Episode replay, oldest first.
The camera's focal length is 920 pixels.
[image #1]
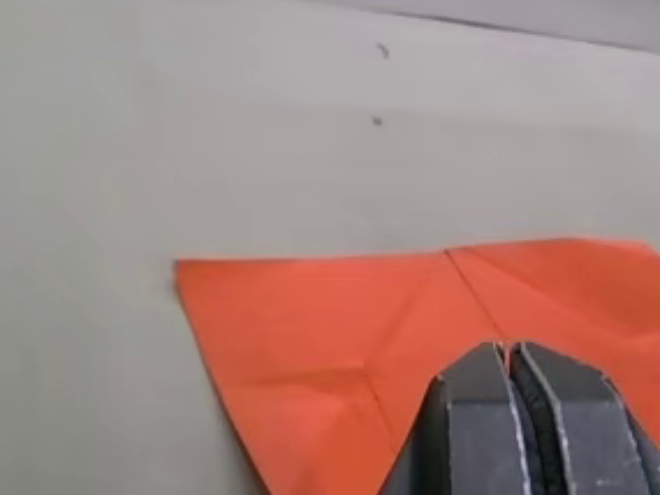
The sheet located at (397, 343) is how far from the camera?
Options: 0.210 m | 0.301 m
0.210 m
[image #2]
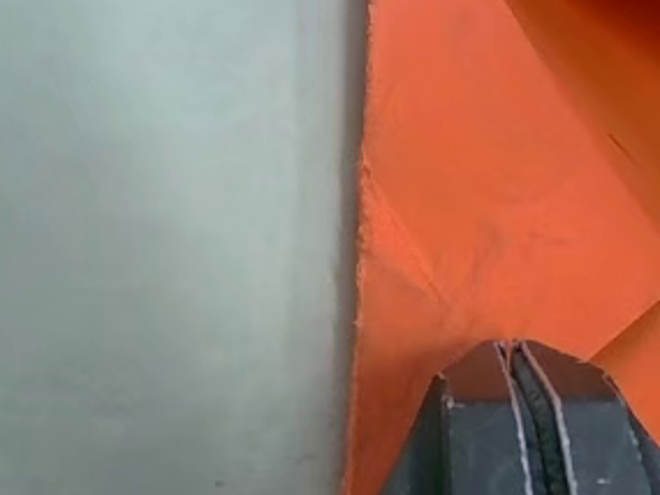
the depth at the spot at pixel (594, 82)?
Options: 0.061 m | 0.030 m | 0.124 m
0.124 m
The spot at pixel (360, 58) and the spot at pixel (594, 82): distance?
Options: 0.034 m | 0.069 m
0.034 m
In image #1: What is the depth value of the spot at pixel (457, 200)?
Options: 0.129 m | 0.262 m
0.262 m
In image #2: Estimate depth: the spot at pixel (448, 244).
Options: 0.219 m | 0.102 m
0.102 m
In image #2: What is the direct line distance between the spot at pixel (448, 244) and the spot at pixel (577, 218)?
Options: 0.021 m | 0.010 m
0.021 m
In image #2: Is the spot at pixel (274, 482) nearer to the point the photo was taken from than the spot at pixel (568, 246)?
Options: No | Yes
Yes
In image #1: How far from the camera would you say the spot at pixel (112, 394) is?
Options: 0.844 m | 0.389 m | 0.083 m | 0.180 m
0.180 m
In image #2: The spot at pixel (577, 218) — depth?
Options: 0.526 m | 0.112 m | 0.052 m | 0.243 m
0.112 m
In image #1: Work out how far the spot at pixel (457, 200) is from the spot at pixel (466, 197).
0.003 m.
